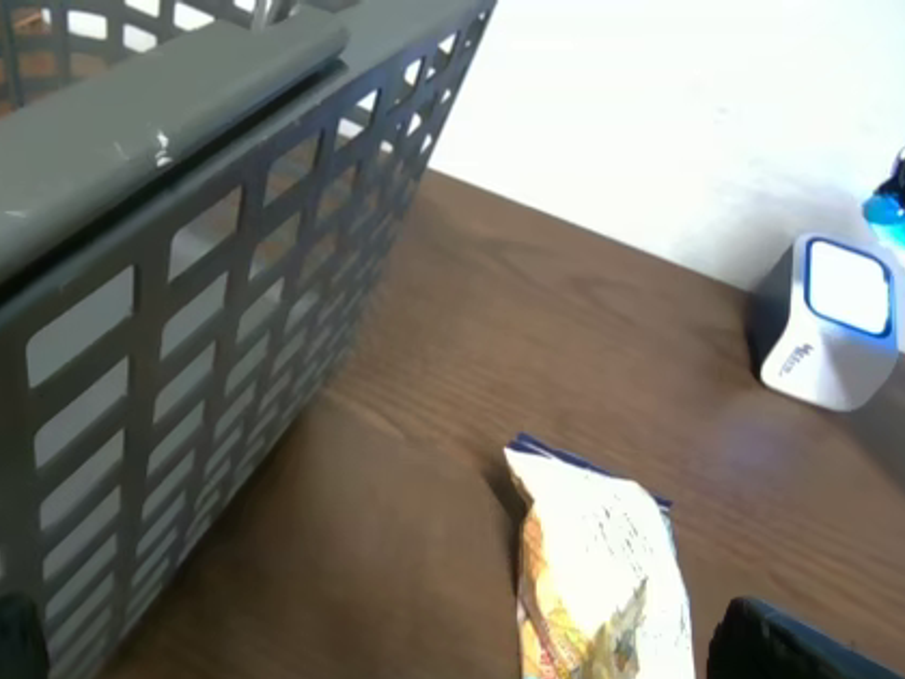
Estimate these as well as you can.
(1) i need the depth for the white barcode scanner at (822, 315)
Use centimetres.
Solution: About 52.5 cm
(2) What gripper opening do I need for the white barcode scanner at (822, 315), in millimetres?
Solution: About 119 mm
